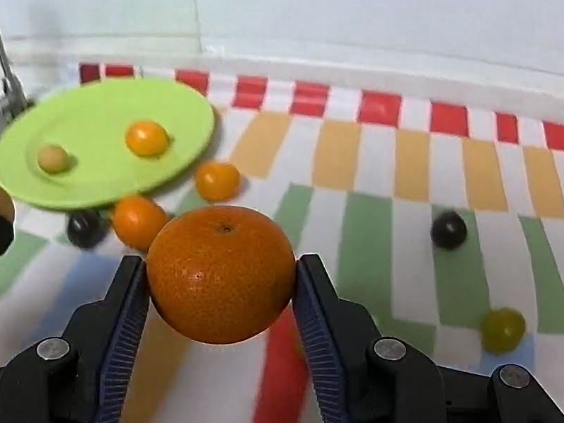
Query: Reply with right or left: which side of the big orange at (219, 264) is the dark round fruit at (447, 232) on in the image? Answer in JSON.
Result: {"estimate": "right"}
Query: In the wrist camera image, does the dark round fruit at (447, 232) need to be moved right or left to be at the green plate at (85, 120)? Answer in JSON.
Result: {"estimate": "left"}
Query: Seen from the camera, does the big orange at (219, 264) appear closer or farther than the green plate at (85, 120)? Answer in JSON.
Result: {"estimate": "closer"}
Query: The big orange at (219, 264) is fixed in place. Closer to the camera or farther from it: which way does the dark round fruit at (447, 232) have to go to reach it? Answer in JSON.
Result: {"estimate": "closer"}
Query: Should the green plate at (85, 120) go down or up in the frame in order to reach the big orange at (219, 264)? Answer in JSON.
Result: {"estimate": "down"}
